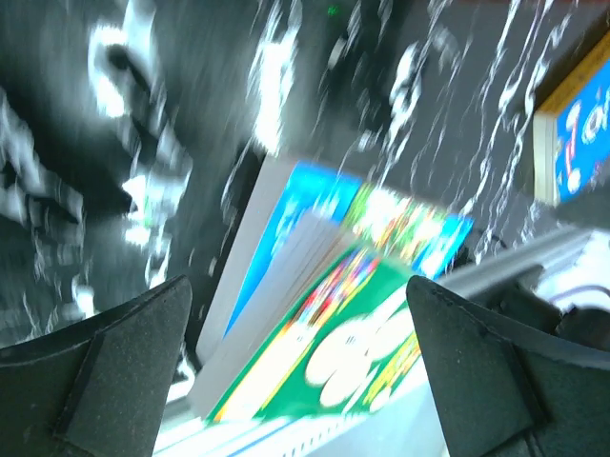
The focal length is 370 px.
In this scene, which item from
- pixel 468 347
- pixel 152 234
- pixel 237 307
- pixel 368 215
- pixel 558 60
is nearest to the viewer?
pixel 468 347

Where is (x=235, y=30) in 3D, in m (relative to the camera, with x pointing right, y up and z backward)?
(-0.031, 0.088, -0.161)

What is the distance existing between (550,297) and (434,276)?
1.700 ft

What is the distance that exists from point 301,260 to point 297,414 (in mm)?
124

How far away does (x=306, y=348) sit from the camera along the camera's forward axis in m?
0.214

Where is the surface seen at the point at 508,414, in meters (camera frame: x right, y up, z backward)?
(0.042, -0.038, -0.077)

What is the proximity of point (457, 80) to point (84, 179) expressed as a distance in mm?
243

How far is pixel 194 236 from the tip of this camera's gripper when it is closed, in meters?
0.074

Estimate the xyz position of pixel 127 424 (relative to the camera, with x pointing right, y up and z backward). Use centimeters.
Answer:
(-4.6, -4.9, -9.4)

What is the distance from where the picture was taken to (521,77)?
308 millimetres

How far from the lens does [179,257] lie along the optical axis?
0.195 metres

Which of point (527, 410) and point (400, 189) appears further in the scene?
point (400, 189)

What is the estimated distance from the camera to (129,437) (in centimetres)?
9.4

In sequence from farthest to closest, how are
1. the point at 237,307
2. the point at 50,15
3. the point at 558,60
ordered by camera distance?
1. the point at 558,60
2. the point at 237,307
3. the point at 50,15

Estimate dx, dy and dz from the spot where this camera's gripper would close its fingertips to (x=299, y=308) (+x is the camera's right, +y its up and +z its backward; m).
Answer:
(-0.002, -0.020, -0.041)

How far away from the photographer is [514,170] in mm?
376

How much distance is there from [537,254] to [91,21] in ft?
1.924

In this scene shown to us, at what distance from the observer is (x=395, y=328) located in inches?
10.51

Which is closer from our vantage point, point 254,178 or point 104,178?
point 104,178

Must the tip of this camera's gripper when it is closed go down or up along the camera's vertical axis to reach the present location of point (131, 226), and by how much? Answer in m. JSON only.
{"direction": "up", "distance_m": 0.022}

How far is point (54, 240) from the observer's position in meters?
0.155

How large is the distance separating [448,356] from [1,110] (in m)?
0.168

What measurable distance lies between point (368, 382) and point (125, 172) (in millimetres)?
231

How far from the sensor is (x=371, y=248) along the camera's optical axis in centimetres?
19.2

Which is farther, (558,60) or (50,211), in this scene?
(558,60)

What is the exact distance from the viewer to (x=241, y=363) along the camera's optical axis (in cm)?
19.4

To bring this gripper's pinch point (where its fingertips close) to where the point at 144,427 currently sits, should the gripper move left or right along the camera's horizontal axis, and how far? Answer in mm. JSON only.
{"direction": "left", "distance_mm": 43}
